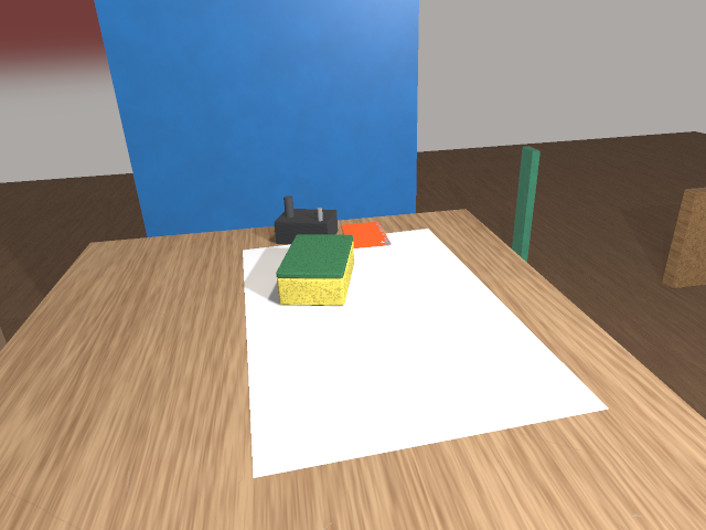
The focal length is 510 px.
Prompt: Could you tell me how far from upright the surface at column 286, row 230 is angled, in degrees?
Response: 0 degrees

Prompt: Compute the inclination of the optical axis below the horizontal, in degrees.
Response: 25 degrees

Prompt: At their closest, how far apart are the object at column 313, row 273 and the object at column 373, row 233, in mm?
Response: 43 millimeters

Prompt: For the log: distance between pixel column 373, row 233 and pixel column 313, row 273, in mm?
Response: 203 millimeters

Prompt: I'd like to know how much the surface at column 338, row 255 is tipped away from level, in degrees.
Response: 0 degrees

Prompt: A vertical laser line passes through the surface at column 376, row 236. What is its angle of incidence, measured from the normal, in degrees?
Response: 0 degrees

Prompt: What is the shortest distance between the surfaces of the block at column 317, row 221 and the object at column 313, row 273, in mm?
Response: 51 millimeters

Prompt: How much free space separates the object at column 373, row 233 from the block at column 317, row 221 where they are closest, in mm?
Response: 7 millimeters

